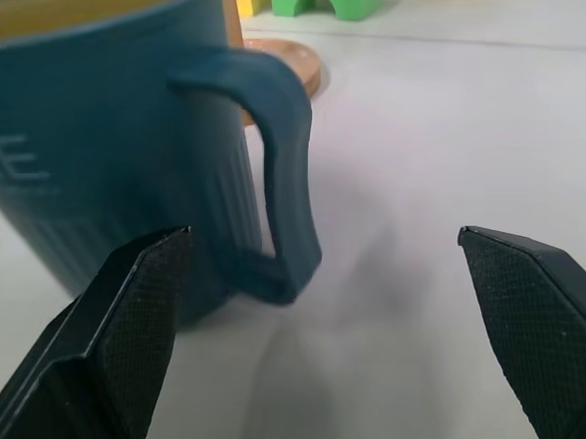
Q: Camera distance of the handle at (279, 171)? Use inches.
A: ~3.7 inches
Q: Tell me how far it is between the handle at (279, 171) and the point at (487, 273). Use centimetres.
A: ~5.3 centimetres
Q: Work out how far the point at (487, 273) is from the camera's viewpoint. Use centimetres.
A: ~8.8 centimetres
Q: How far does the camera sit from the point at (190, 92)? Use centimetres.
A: ~9.0 centimetres
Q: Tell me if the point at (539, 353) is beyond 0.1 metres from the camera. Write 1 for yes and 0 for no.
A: 0
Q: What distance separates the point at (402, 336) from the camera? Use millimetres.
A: ~133 millimetres
